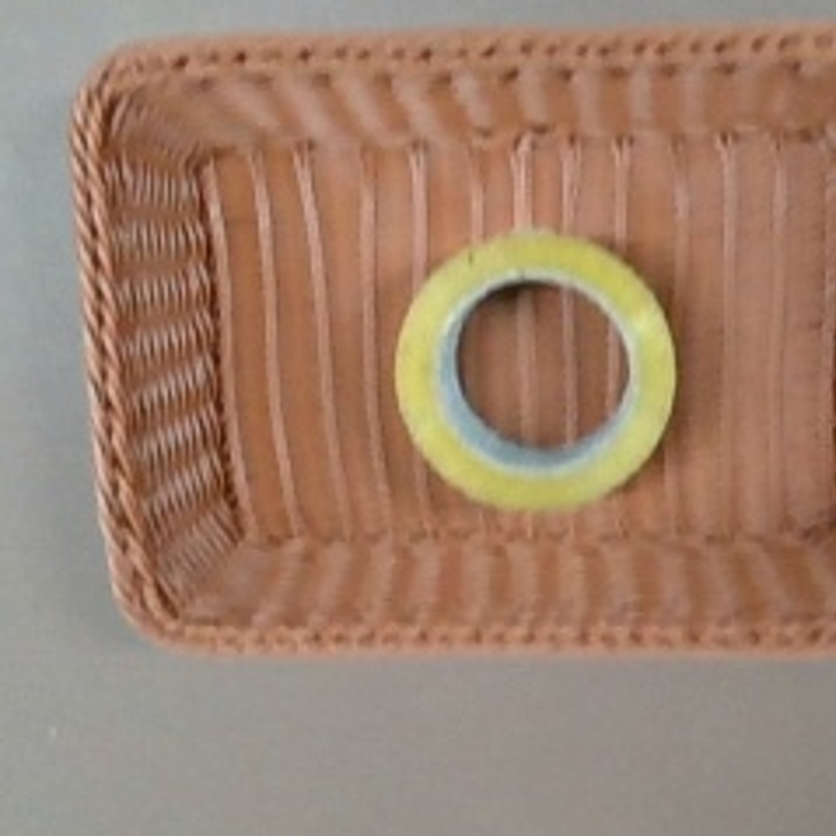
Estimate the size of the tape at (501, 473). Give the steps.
Real size: about 11.4 cm
Edges: (535, 232), (535, 508)
Apparent size = 508 - 232 = 276 px
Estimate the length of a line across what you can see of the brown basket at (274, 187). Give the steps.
Real size: about 24.4 cm
Edges: (519, 33), (519, 648)
Apparent size = 648 - 33 = 615 px
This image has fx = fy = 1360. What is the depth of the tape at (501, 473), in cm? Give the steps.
Distance = focal length * real size / apparent size = 1360 * 11.4 / 276 = 56.2 cm
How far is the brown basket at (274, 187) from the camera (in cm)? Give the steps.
Distance = focal length * real size / apparent size = 1360 * 24.4 / 615 = 54.0 cm
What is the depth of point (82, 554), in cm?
61.3
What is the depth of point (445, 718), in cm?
62.1
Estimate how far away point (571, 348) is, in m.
0.59
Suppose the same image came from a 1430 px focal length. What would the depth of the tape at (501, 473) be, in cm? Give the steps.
Distance = focal length * real size / apparent size = 1430 * 11.4 / 276 = 59.1 cm
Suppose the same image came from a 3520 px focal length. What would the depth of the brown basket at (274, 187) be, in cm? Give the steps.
Distance = focal length * real size / apparent size = 3520 * 24.4 / 615 = 139.7 cm
